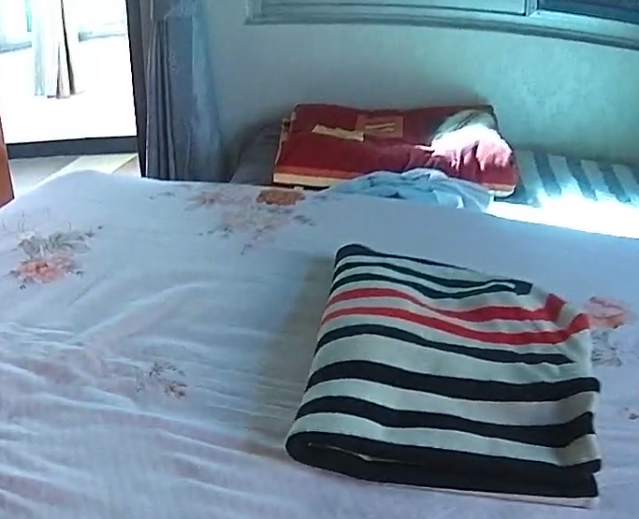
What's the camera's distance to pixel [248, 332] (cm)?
62.4 centimetres
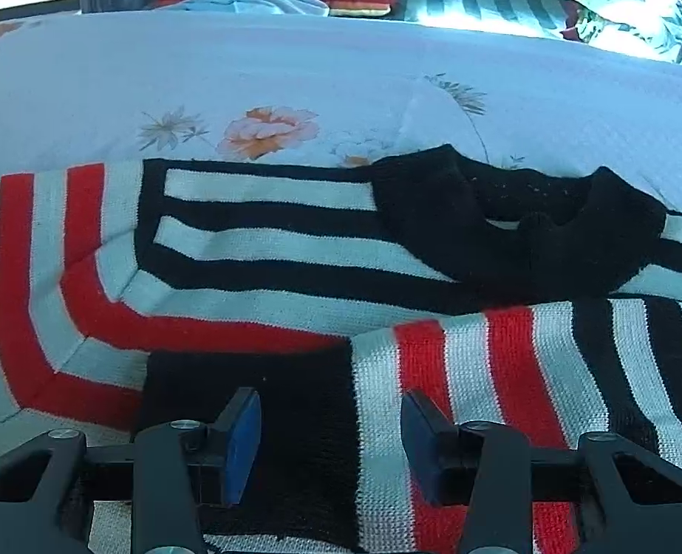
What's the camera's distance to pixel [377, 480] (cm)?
15.7 centimetres
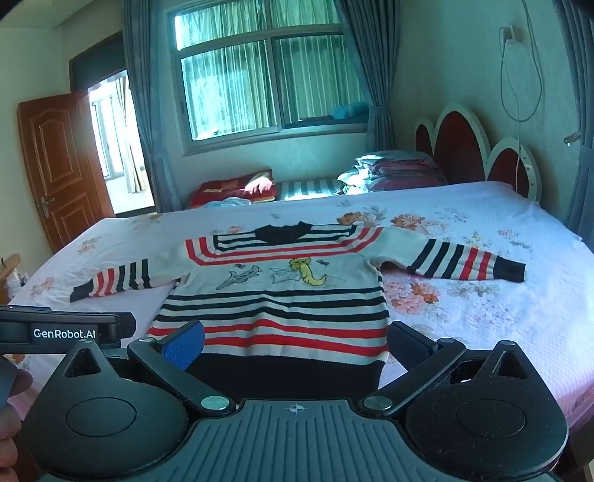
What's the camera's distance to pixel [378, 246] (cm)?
61.8 centimetres
